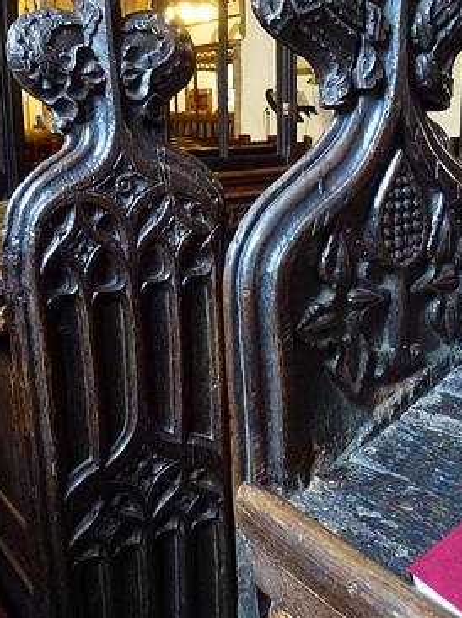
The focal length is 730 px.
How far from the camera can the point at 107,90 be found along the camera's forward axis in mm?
1547

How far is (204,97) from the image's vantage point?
1297 cm

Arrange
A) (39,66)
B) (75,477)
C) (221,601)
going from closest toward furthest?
(39,66), (75,477), (221,601)

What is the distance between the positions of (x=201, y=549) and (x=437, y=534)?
4.39ft

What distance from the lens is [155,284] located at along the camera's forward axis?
1.74 metres

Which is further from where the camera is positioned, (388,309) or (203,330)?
(203,330)

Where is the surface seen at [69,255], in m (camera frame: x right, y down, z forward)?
(-0.34, -0.11, 1.58)

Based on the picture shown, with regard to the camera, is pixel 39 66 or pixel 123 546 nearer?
pixel 39 66

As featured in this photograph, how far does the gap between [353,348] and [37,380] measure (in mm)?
900

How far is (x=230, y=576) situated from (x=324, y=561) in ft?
4.49

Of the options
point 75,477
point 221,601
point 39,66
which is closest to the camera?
point 39,66

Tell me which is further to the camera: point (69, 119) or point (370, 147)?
point (69, 119)

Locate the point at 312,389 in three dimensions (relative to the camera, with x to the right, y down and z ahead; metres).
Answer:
(0.10, 0.10, 0.91)

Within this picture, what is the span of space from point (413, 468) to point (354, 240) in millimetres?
287

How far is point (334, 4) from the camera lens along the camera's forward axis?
2.62 feet

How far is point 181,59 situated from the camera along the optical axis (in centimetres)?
158

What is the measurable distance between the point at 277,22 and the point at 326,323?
36cm

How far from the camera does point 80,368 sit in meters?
1.69

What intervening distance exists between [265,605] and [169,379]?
0.88m

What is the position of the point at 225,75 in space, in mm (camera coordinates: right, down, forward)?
(-35, -1421, 4421)

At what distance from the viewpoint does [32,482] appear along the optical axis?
67.4 inches

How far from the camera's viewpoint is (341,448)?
0.94m

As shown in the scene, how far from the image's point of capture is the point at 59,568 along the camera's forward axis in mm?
1756
